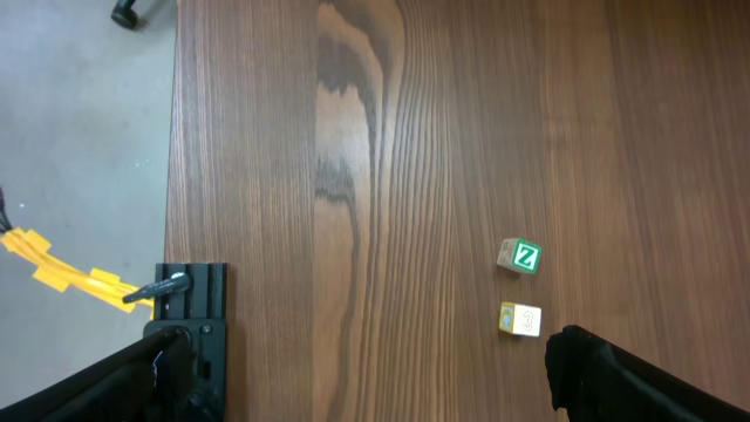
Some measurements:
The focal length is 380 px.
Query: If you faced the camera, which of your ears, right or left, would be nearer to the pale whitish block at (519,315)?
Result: left
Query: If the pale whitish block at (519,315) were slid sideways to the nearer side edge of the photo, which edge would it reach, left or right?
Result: right
